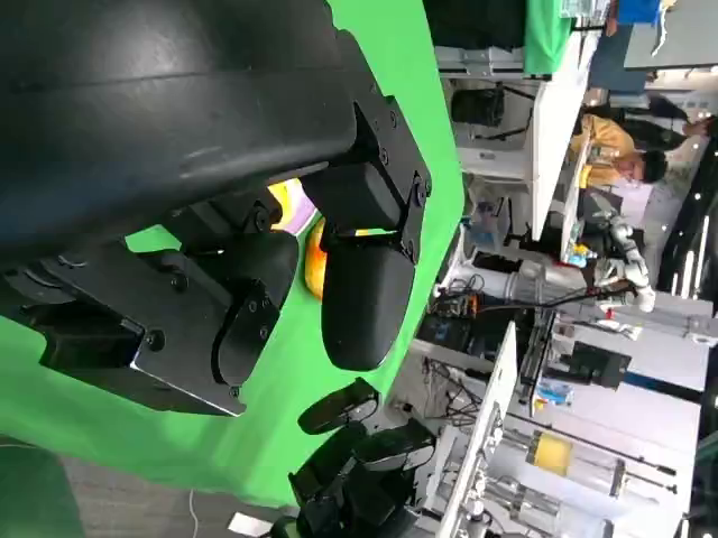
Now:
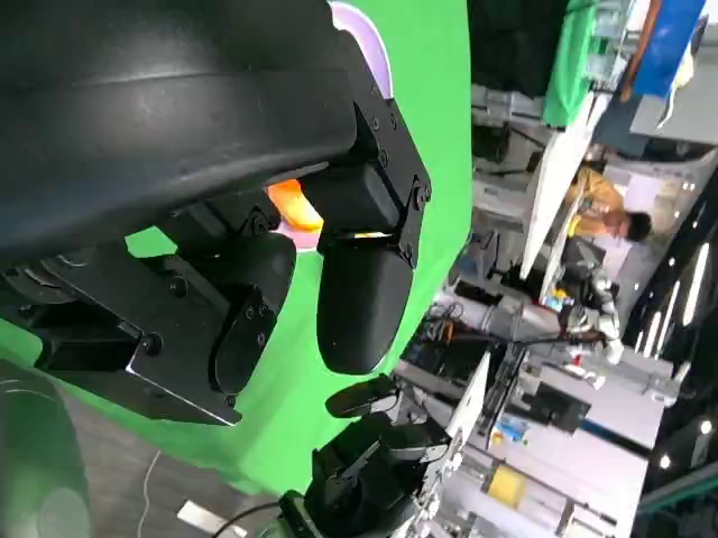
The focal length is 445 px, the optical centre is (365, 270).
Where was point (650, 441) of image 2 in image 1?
[699, 384]
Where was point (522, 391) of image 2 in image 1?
[558, 353]
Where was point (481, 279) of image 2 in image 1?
[499, 247]
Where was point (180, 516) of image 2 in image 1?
[230, 528]
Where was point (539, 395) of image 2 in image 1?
[576, 354]
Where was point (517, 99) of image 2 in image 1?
[495, 54]
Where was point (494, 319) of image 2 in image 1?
[517, 286]
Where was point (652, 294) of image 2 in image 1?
[681, 233]
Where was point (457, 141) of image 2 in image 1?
[430, 109]
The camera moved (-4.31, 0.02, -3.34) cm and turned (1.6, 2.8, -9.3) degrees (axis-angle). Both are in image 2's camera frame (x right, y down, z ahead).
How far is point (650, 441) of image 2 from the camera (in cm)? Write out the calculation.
Match in image 1: (699, 384)
Lens distortion: small
With the camera's turn undone = (699, 384) rotated by (-1.6, -2.8, 9.3) degrees = (646, 443)
Shift in x = 646 - 650 = -4 px, too small to triangulate
Depth ≈ 328.7 cm
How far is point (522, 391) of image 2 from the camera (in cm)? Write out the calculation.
Match in image 1: (558, 353)
Lens distortion: small
With the camera's turn undone = (558, 353) rotated by (-1.6, -2.8, 9.3) degrees = (517, 392)
Shift in x = 517 - 522 = -5 px, too small to triangulate
Depth ≈ 320.9 cm
